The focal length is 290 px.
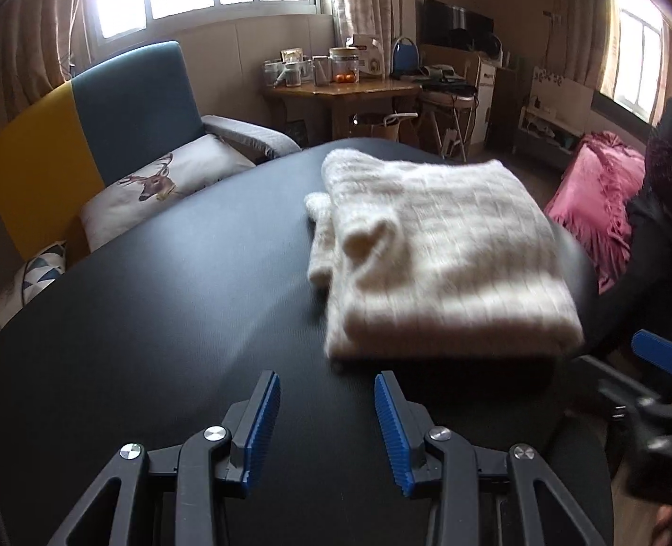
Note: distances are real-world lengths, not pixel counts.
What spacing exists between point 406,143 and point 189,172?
3.035ft

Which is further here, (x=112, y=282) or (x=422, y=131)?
(x=422, y=131)

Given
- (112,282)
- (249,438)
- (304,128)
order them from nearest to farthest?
1. (249,438)
2. (112,282)
3. (304,128)

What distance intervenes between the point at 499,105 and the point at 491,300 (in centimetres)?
235.8

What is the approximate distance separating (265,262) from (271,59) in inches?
50.17

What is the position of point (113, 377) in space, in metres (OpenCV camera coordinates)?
(-0.201, 0.088, 0.196)

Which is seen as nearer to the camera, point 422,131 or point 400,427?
point 400,427

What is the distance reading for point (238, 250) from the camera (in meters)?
0.30

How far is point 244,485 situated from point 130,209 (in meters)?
0.76

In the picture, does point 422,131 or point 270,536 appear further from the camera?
point 422,131

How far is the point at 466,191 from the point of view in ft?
0.83

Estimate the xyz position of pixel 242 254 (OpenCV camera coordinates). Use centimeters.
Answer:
(-9.8, -2.1, 29.9)

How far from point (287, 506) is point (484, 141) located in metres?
2.37

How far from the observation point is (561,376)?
0.18m

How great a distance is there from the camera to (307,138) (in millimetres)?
1294

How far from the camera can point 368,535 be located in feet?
0.40

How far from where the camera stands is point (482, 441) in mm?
158

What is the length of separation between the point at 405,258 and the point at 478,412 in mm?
123

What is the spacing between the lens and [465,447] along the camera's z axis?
2.59 inches

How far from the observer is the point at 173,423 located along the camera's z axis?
6.79 inches

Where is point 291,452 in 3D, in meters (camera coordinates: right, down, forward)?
(-0.028, 0.114, 0.162)

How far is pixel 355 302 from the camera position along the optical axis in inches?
7.18

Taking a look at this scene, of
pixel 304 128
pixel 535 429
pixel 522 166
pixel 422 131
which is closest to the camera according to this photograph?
pixel 535 429
